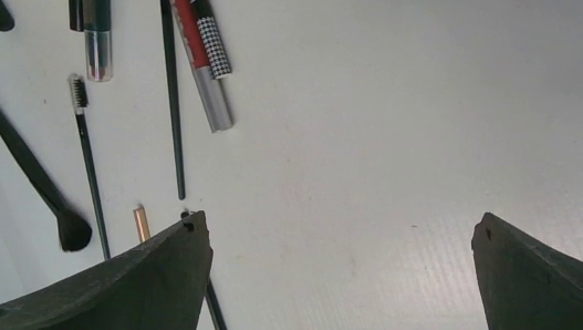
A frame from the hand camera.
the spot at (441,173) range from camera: 22 cm
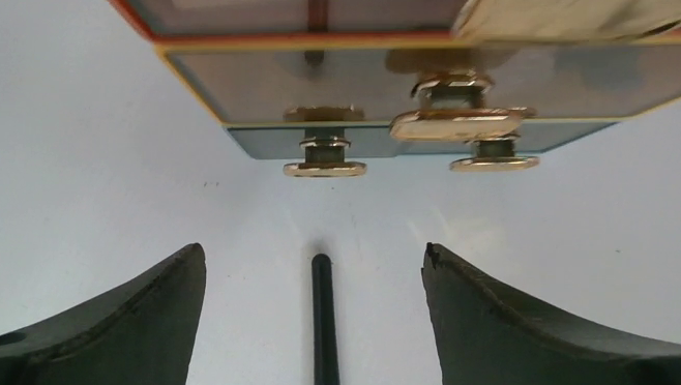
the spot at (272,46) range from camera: 11 cm
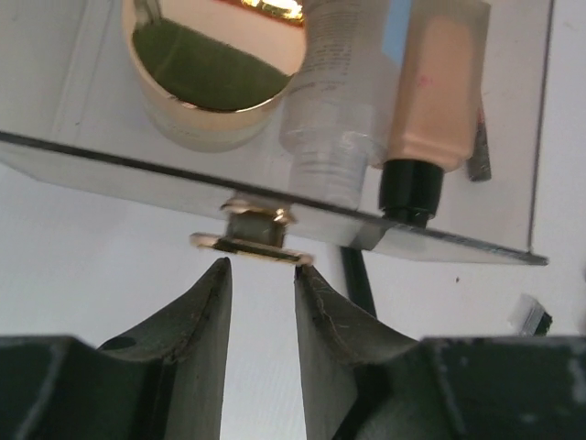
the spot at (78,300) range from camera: 21 cm
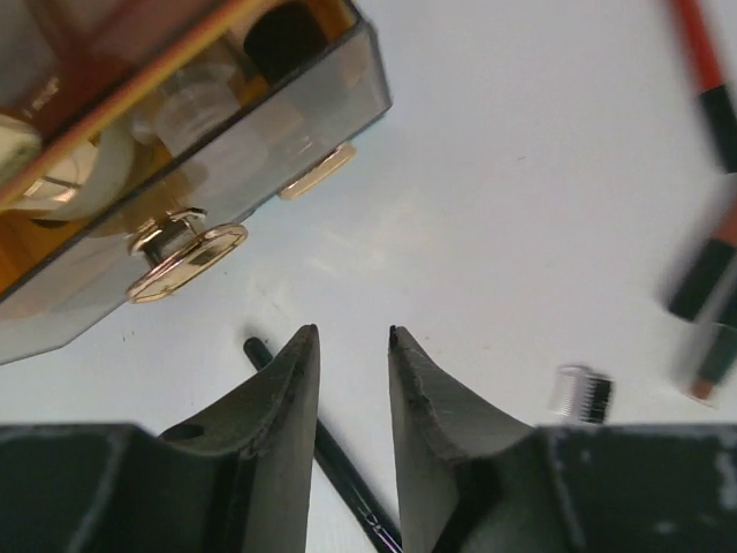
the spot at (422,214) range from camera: 25 cm
